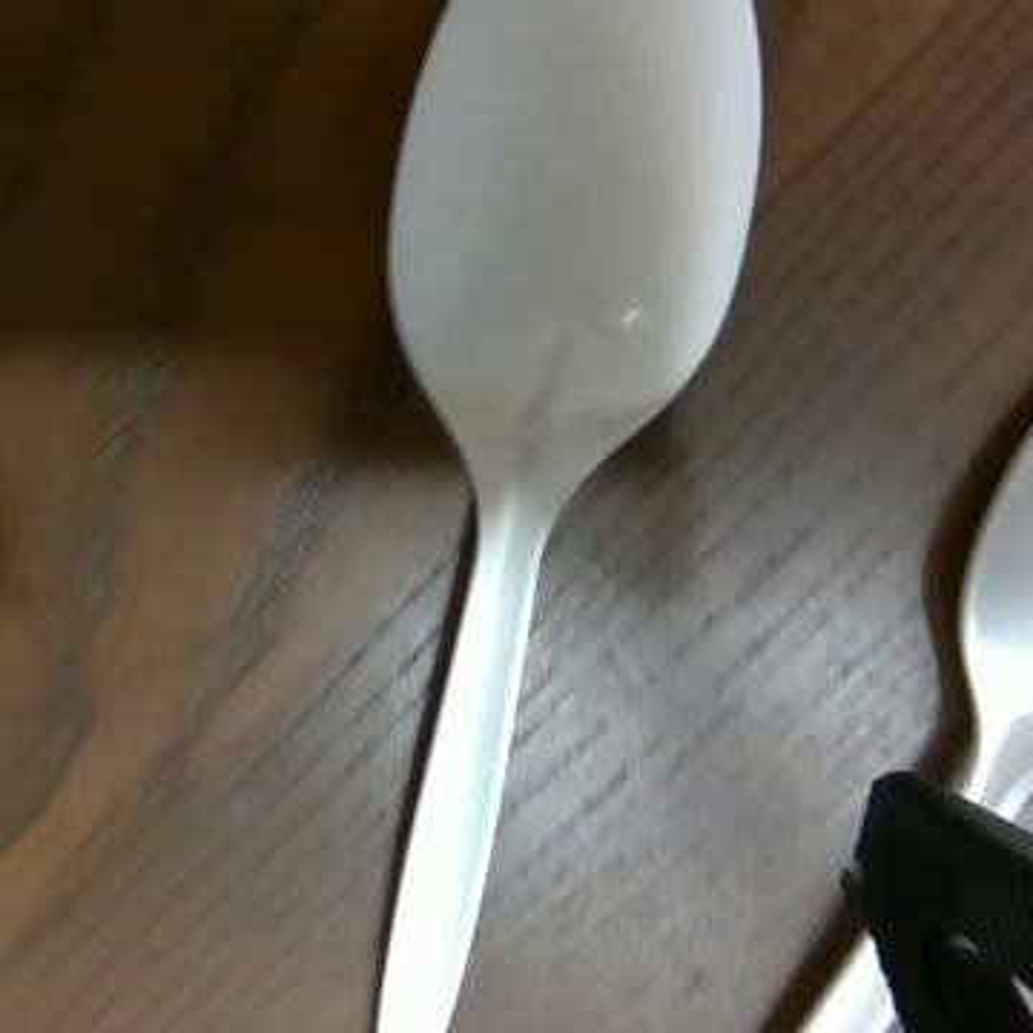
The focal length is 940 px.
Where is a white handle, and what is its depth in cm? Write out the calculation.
Location: (466, 758)
Endpoints: (425, 761), (501, 777)
Span in the image = √((501 - 425)² + (777 - 761)²) = 78 px
True span ≈ 1.0 cm
Depth = focal length · true span / span in the image = 940 · 1.0 / 78 = 12.1 cm
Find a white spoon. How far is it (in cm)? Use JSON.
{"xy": [575, 182], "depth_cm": 9.7}
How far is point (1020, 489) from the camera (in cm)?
11.0
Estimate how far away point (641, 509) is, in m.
0.11
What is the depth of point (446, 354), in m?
0.10
